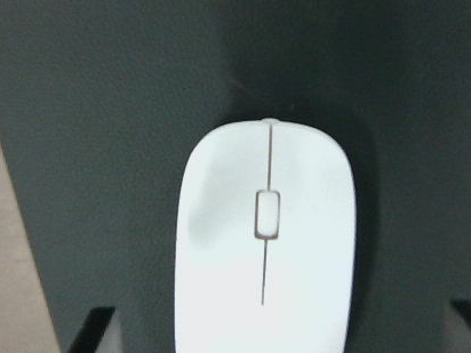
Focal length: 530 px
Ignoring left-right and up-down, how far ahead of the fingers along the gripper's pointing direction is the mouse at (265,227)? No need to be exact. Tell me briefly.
Looks like 1 centimetre.
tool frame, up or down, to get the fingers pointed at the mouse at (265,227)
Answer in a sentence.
Go up.
